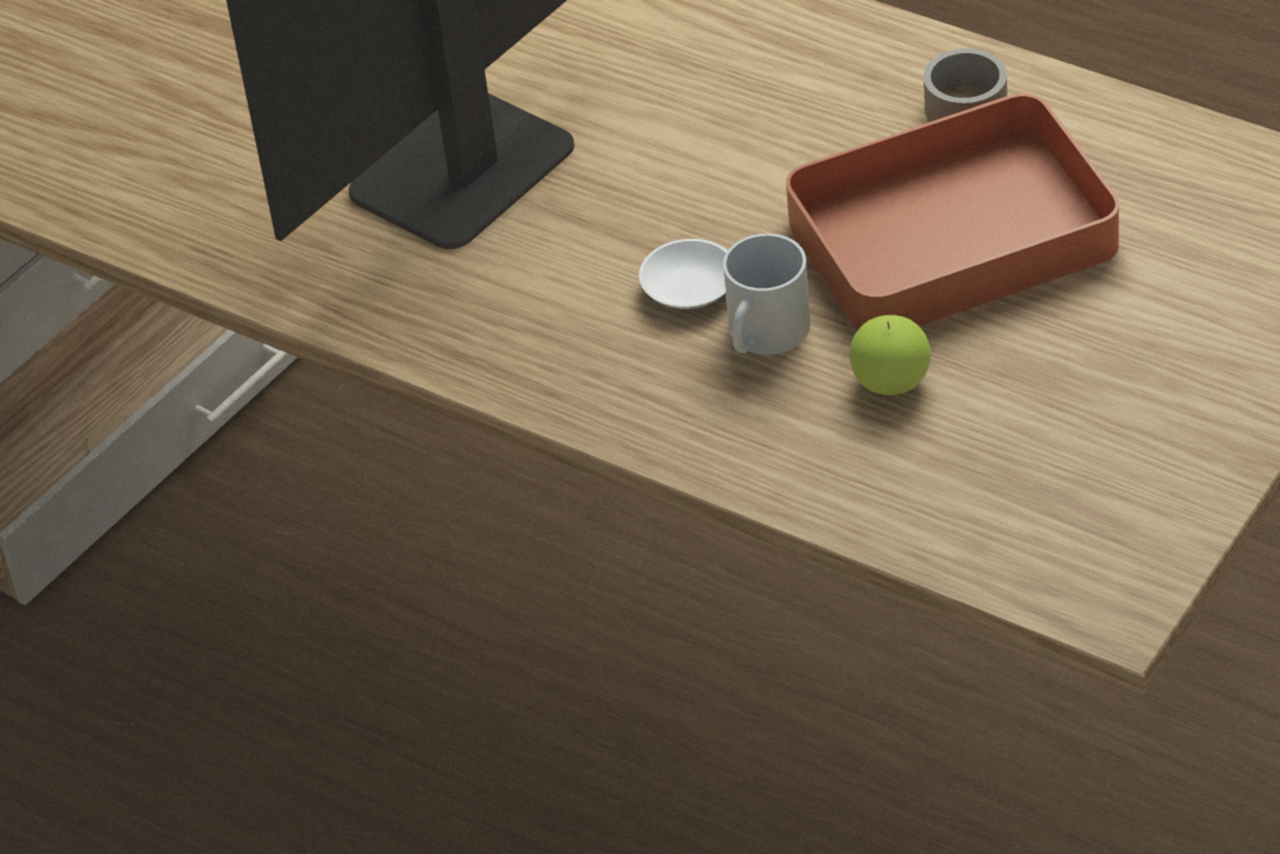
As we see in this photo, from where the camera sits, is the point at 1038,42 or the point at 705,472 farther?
the point at 1038,42

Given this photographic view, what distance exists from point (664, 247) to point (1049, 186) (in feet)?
1.393

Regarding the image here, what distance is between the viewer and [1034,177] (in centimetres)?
414.0

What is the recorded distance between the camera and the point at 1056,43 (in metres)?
5.639

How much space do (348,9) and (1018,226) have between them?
0.754 m

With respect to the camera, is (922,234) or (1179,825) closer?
(922,234)

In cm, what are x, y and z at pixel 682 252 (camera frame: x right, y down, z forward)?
(4.6, -18.7, 408.8)

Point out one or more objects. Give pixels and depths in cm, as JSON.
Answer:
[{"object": "bowl", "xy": [684, 273], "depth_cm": 407.9}]

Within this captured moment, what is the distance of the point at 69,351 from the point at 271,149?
55.37 inches

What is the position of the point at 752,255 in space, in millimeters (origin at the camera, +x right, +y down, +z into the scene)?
(118, -180, 3996)

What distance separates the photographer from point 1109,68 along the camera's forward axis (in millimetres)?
5590

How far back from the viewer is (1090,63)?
5.601 meters

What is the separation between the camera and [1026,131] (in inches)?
164.76

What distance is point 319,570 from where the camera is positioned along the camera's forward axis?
5023 millimetres

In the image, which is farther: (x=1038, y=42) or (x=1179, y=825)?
(x=1038, y=42)

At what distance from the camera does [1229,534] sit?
12.332ft

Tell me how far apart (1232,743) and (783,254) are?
42.23 inches

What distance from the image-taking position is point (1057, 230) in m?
4.078
